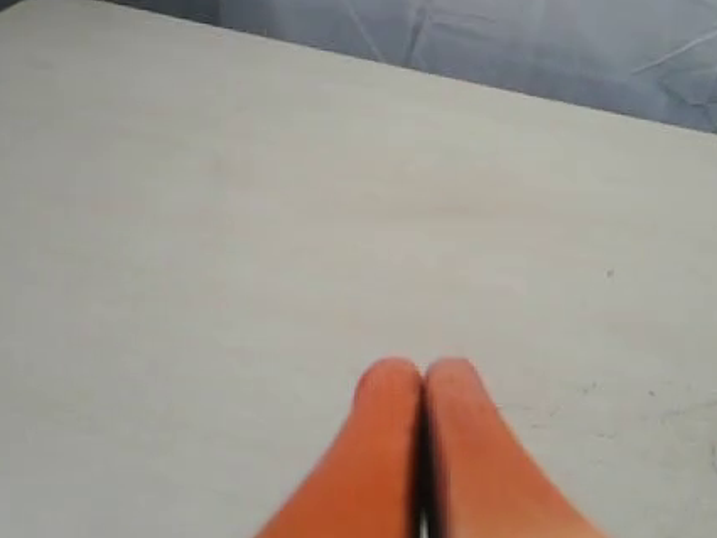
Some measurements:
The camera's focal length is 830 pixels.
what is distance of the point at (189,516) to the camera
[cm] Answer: 31.8
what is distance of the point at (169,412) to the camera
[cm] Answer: 35.6
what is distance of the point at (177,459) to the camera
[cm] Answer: 33.8
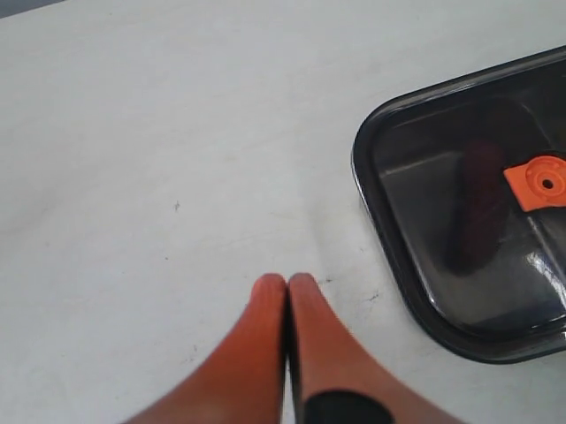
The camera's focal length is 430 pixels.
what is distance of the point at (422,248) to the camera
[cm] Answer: 29.7
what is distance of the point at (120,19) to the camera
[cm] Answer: 38.7
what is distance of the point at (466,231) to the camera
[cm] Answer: 29.9
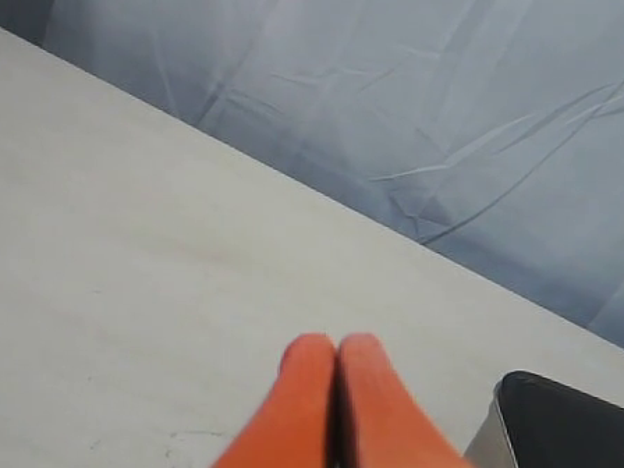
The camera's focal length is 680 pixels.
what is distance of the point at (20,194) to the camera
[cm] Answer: 46.0
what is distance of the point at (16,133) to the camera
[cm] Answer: 51.7
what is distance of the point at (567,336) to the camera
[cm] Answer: 70.2
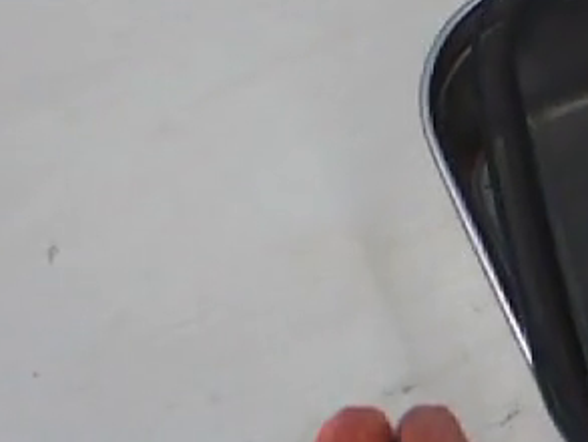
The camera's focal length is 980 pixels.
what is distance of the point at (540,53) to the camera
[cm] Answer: 28.6
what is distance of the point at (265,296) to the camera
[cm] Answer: 30.3
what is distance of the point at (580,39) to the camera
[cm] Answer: 28.7
